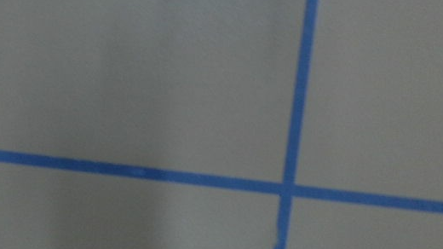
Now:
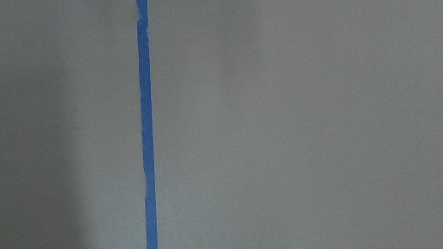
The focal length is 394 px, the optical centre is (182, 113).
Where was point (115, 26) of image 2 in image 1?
[250, 247]
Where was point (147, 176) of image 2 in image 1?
out of view
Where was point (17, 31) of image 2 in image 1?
[145, 237]
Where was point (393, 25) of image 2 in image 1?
out of view
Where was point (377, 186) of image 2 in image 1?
out of view
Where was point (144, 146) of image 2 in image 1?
out of view
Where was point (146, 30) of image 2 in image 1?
out of view
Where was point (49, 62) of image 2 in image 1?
out of view
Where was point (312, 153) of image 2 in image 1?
out of view
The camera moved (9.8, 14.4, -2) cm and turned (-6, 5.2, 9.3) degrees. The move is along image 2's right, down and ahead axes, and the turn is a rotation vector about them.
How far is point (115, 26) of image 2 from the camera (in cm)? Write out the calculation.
Same point in image 1: (250, 247)
Lens distortion: small
Without the rotation = (250, 247) rotated by (6, -5.2, -9.3) degrees = (229, 192)
Parallax in y = 192 − 26 = 166 px
Pixels from centre = 192 − 113 = 79 px
Depth = (focal length × move down − pixels from centre × move ahead) / parallax = (394 × 14.4 − 79 × (-2)) / 166 = (5673.6 − (-158)) / 166 = 5831.6 / 166 = 35.1 cm
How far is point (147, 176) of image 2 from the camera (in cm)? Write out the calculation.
Same point in image 1: out of view, so can't triangulate
Estimated depth ≈ 36.1 cm
